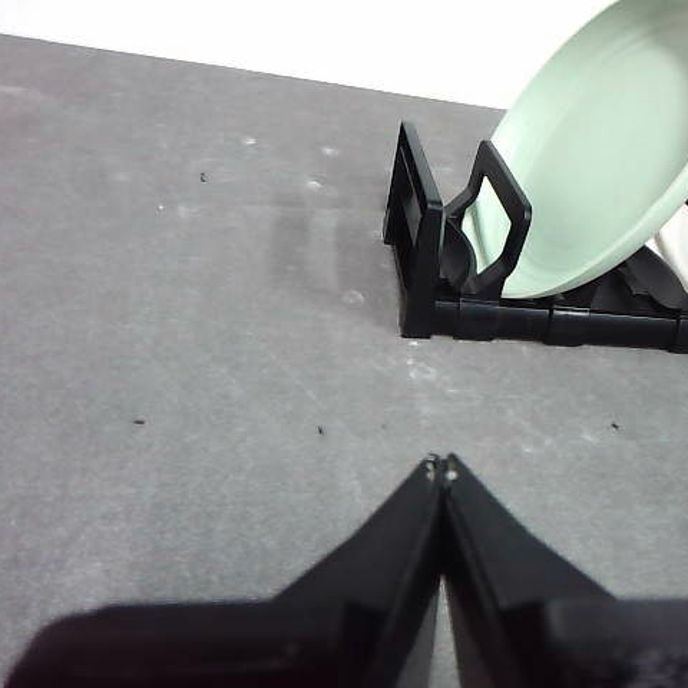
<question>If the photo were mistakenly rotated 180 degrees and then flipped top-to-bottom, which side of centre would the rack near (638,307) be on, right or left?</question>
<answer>left</answer>
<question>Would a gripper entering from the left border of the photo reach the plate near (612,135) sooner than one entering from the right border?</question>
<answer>no</answer>
